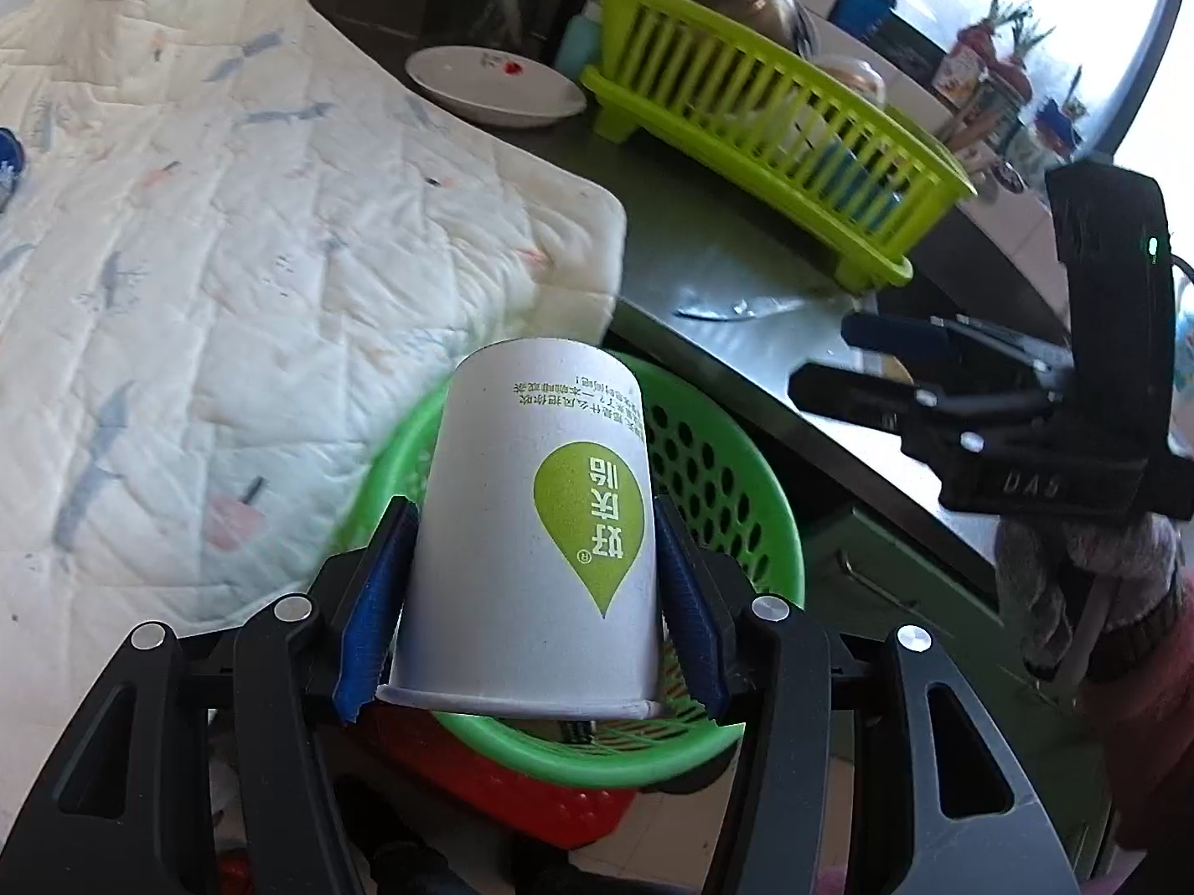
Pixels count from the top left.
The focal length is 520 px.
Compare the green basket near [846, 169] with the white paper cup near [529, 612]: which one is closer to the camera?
The white paper cup
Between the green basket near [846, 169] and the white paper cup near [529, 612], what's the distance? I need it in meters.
Around 0.484 m
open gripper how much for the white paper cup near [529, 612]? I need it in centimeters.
Around 4.7 cm
